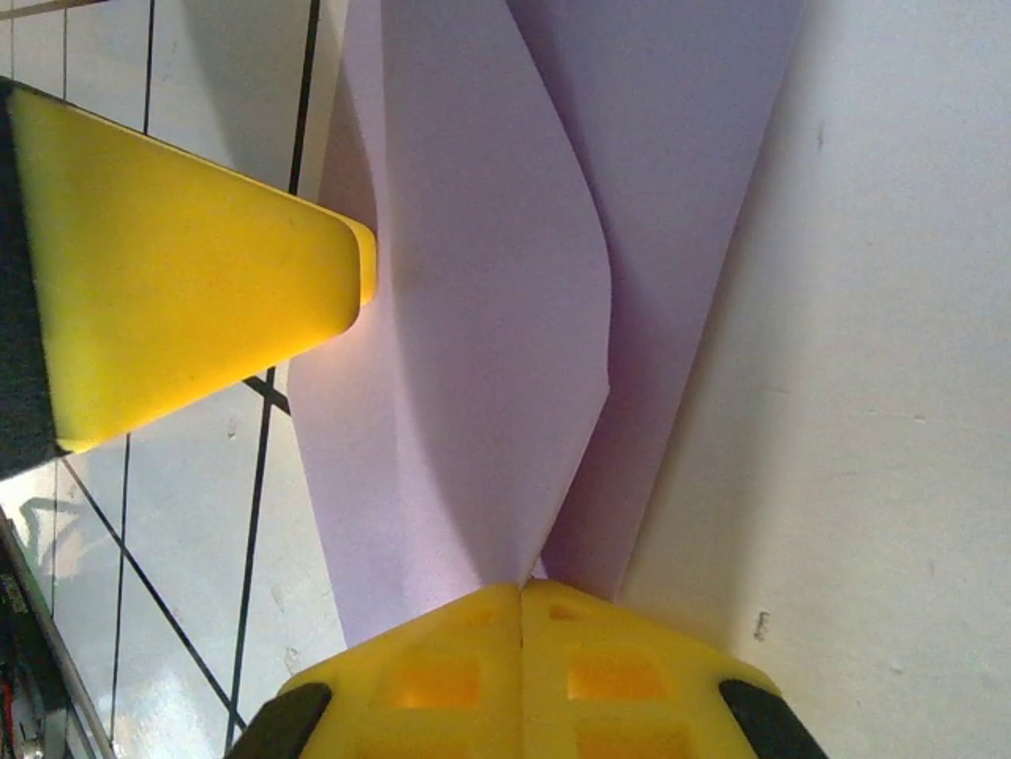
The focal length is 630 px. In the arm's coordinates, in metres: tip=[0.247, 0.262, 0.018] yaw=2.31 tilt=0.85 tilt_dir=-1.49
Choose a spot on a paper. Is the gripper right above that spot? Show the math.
Paper: pixel (447, 415)
Going straight down, the gripper lands at: (552, 602)
Gap right in the image: about -0.019 m
Gap up in the image: about 0.030 m
Image right, in the arm's axes = (cos(yaw), sin(yaw)) = (cos(2.31), sin(2.31)) = (-0.674, 0.739)
Image up, in the arm's axes = (-sin(yaw), cos(yaw)) = (-0.739, -0.674)
Move = gap right * image right + gap up * image up = -0.019 * (-0.674, 0.739) + 0.030 * (-0.739, -0.674) = (-0.009, -0.034) m
New position = tip + move = (0.247, 0.262) + (-0.009, -0.034) = (0.238, 0.228) m
Length of the move = sqrt((-0.009)^2 + (-0.034)^2) = 0.035 m
Lined up (within 0.02 m)? 0.035 >= 0.02, so no
